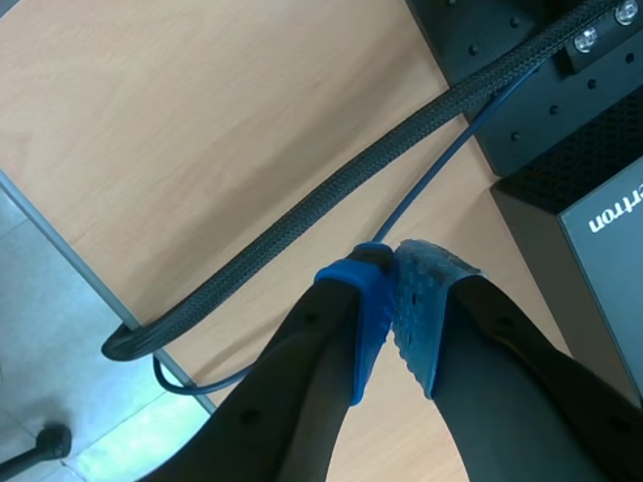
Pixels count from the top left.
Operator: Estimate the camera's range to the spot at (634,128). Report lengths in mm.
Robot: approximately 287 mm
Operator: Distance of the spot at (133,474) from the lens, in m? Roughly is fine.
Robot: approximately 1.15 m
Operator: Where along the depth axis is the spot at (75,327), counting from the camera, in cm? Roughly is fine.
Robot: approximately 104 cm
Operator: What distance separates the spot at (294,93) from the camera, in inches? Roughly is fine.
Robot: approximately 12 in
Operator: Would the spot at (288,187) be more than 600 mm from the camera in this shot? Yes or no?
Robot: no
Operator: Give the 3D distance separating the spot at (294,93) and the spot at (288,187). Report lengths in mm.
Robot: approximately 55 mm
